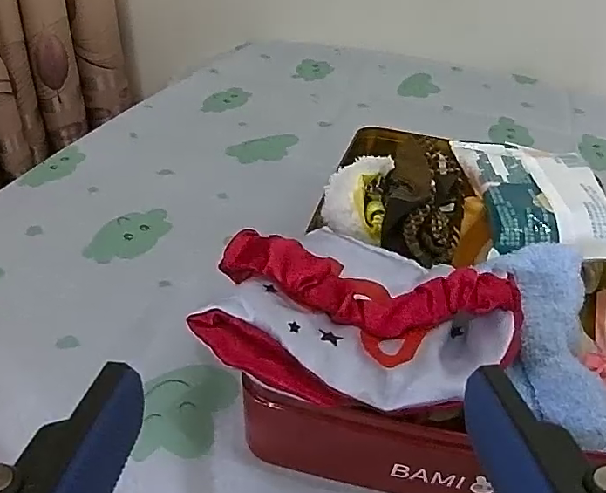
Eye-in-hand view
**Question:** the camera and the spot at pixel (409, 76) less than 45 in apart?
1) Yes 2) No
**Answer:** 1

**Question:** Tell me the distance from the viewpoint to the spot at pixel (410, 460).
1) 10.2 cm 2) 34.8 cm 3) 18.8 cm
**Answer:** 3

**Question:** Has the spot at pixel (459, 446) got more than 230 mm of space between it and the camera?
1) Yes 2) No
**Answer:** 2

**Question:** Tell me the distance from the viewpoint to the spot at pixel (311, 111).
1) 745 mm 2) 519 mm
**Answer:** 2

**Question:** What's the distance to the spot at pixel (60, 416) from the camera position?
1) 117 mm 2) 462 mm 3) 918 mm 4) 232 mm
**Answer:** 4

